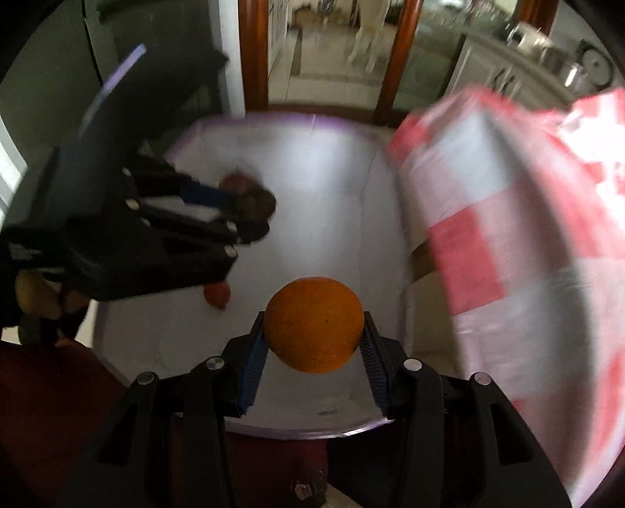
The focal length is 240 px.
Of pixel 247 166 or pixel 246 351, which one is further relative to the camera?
pixel 247 166

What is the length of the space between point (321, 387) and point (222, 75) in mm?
1303

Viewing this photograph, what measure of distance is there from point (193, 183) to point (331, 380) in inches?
8.92

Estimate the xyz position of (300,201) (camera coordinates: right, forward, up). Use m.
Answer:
(-0.020, 0.334, 0.081)

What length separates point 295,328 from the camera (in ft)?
0.303

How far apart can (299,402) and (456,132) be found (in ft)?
0.908

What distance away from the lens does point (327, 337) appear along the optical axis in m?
0.091

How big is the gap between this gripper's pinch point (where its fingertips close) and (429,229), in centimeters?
8.8

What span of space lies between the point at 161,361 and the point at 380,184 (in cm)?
32.6

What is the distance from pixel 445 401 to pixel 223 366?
0.077 m

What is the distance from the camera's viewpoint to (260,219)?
18.1 cm

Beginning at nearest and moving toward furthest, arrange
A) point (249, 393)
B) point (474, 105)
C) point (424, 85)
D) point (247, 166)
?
point (249, 393) → point (474, 105) → point (247, 166) → point (424, 85)

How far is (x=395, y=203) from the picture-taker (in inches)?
8.25

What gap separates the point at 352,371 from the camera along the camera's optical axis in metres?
0.237

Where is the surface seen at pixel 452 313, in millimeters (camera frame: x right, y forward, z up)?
(79, 120, -31)

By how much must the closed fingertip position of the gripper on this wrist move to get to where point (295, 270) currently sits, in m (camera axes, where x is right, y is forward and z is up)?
(-0.023, 0.156, 0.023)

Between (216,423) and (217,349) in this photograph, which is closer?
(216,423)

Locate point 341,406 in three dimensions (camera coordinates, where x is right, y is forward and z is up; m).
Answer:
(0.028, 0.210, -0.149)

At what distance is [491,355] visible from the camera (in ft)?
0.315

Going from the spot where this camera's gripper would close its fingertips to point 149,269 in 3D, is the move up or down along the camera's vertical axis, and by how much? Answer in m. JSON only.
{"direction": "up", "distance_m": 0.033}

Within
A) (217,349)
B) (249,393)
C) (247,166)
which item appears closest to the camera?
(249,393)

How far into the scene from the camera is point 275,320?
9.7 centimetres

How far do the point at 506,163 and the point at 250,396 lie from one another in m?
0.175

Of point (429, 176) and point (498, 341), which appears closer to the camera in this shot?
point (498, 341)

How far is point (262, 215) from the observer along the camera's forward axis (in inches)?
7.23

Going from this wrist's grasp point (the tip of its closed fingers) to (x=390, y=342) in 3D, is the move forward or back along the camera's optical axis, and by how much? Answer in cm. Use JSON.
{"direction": "back", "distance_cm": 3.8}

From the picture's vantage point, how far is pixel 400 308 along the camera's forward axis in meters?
0.166
